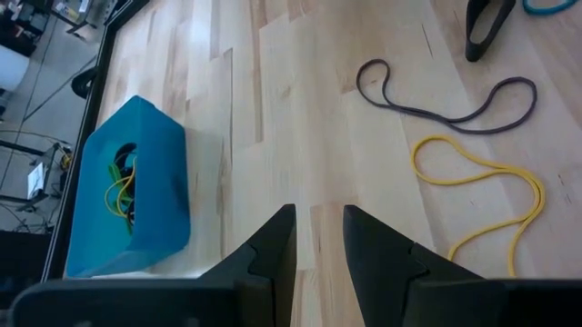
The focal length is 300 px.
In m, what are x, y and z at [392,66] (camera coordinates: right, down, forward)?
(0.081, -0.082, 0.241)

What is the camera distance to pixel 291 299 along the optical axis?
9.0cm

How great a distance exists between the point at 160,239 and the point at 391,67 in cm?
26.3

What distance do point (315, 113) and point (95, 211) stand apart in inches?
11.45

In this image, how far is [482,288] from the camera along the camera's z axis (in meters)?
0.039

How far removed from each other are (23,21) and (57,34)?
1.674ft

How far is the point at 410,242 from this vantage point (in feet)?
0.247

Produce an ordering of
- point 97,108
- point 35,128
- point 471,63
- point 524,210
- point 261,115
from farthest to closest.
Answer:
point 35,128 > point 97,108 > point 261,115 > point 471,63 > point 524,210

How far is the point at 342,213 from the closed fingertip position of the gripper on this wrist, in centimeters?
12.2

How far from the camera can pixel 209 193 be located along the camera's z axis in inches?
12.61

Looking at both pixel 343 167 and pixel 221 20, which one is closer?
pixel 343 167

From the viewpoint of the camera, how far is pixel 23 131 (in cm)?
385.3

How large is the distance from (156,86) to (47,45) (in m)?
5.911

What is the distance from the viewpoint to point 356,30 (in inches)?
10.77

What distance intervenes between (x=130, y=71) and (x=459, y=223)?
23.14 inches

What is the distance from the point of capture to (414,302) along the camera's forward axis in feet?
0.187

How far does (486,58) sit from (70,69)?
4.714 m

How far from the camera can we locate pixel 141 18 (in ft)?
1.957

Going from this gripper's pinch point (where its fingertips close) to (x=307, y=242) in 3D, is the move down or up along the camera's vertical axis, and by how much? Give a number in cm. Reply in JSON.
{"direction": "down", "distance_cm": 4.2}

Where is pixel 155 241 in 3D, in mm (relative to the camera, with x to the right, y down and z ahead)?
(-133, 72, 280)

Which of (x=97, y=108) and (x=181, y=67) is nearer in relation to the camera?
(x=181, y=67)

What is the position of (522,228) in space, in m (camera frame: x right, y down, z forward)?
(0.128, 0.035, 0.164)

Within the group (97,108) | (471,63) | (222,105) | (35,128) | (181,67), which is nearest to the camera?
(471,63)

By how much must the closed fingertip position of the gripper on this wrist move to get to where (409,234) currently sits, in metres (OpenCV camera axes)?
(0.067, 0.027, 0.086)

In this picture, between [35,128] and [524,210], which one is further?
[35,128]

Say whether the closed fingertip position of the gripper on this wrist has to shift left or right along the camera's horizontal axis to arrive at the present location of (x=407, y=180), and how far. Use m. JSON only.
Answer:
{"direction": "right", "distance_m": 0.070}

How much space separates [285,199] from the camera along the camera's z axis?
0.262 metres
